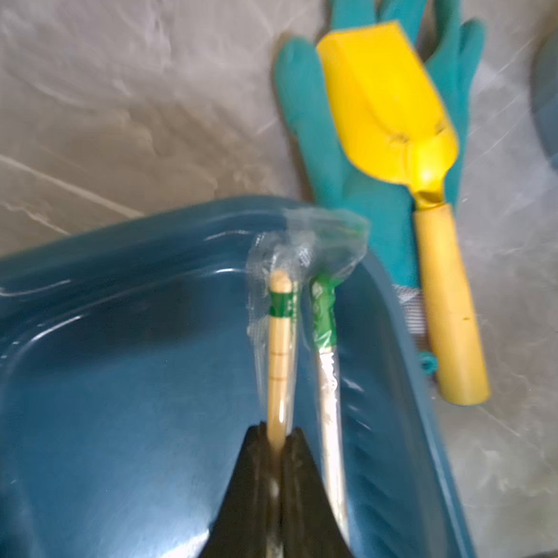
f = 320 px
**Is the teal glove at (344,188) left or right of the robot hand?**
right

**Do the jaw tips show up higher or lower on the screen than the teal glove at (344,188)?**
lower

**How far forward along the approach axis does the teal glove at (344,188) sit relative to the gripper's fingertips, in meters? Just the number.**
0.094

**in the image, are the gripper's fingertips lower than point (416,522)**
no

